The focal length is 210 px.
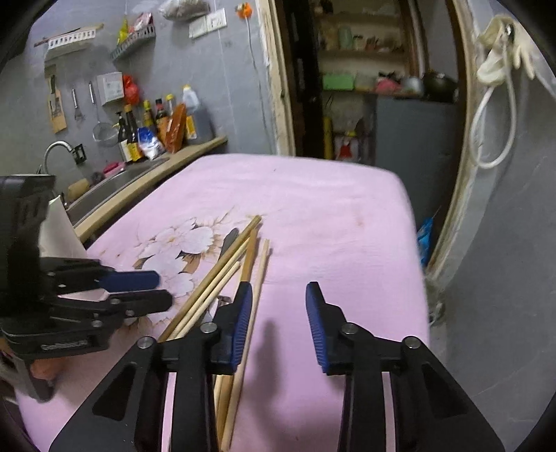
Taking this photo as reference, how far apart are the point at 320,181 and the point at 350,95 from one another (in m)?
1.732

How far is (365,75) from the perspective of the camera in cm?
134.8

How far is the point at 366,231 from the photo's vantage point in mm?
216

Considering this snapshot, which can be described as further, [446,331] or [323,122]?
[323,122]

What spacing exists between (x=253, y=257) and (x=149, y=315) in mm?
120

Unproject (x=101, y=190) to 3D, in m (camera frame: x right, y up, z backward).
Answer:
(-0.719, 0.175, -0.650)

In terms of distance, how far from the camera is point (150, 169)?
22.72 inches

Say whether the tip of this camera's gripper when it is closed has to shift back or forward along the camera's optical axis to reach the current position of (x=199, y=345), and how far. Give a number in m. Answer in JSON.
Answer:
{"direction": "back", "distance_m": 0.063}

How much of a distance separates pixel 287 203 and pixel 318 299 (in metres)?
0.199

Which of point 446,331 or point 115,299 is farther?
point 446,331

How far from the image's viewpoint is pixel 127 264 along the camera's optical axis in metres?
0.226

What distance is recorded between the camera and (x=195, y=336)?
2.80 inches

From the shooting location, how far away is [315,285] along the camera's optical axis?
11.7 cm

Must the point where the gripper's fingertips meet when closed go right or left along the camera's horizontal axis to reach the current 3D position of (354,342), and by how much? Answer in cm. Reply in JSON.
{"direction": "right", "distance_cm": 2.8}

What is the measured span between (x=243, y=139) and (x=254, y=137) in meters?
0.050

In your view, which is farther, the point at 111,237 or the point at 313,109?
the point at 313,109

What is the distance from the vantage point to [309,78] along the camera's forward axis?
115.3 centimetres

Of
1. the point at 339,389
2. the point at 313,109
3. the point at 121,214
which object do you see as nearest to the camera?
the point at 339,389

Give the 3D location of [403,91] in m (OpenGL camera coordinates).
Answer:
(0.675, 0.744, -0.791)

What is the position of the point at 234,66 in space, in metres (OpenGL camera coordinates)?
(-0.150, 0.592, -0.586)

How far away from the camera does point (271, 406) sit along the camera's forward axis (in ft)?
0.330

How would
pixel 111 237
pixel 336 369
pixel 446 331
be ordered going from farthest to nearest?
pixel 446 331, pixel 111 237, pixel 336 369

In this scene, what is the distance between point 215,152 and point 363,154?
111.5 cm

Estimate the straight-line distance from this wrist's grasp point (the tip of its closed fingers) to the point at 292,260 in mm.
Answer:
76

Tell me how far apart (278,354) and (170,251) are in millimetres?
175

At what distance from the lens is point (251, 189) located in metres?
0.330

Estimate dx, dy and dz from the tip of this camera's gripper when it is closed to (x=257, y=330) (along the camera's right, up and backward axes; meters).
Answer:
(-0.015, -0.037, -0.020)
